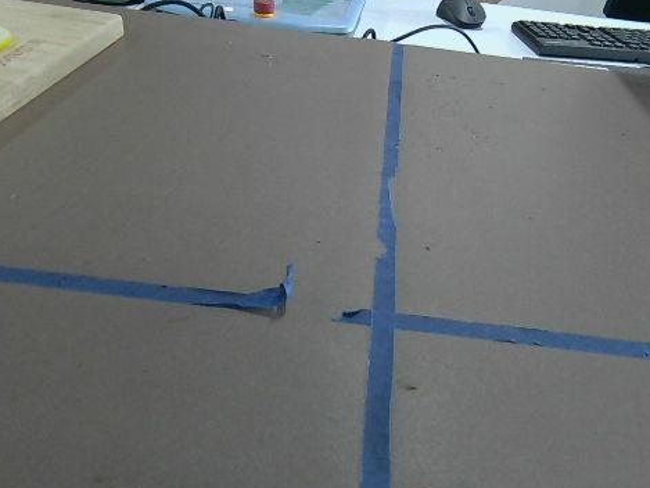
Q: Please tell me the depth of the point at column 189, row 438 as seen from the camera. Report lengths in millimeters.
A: 218
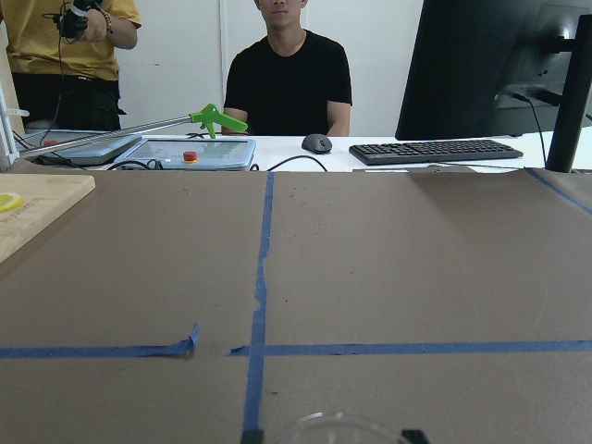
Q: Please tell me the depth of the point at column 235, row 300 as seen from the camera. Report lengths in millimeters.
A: 343
